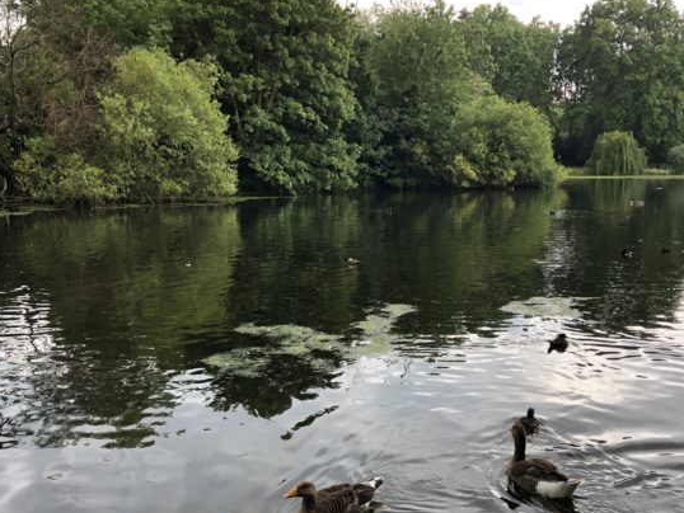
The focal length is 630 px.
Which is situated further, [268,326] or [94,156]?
[94,156]

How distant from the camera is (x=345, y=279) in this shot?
18262mm

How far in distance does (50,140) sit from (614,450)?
129 ft

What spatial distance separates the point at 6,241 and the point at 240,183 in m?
31.0

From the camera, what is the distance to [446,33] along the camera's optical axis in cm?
6328

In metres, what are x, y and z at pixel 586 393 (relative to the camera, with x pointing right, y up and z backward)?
(3.74, -2.09, -9.35)

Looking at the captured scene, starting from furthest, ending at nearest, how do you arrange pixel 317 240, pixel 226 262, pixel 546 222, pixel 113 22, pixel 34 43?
pixel 113 22
pixel 34 43
pixel 546 222
pixel 317 240
pixel 226 262

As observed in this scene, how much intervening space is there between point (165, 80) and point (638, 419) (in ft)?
124

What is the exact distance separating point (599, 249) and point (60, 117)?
1261 inches

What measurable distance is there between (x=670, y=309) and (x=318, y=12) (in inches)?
1791

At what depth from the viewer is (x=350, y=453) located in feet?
25.2

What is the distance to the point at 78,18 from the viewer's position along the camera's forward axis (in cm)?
4428

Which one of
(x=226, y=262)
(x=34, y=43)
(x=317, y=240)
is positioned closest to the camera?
(x=226, y=262)

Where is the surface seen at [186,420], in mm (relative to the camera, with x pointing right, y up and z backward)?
(-2127, -2259, -8682)

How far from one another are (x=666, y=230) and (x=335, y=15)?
35.6 meters

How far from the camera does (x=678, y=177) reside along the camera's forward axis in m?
77.7

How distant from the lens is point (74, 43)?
137 feet

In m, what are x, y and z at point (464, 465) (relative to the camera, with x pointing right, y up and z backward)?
(1.45, -2.48, -7.30)

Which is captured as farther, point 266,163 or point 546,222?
point 266,163

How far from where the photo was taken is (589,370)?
10351 millimetres

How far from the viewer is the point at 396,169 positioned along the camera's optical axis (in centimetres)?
6408

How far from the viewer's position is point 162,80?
40.0 metres
